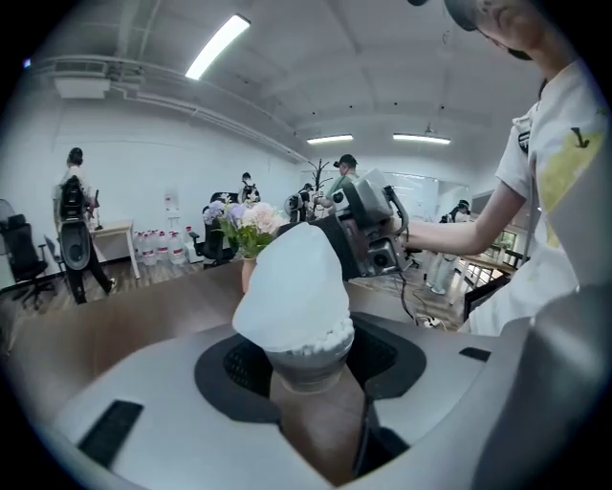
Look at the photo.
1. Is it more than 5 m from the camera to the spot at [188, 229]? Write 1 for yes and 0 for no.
0
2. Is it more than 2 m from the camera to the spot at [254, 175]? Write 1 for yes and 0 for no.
1
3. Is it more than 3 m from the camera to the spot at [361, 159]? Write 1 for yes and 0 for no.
1
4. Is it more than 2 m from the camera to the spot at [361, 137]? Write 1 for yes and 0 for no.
1
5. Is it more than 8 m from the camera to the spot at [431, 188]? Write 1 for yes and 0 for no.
0
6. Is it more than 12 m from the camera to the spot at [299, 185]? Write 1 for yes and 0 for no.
0
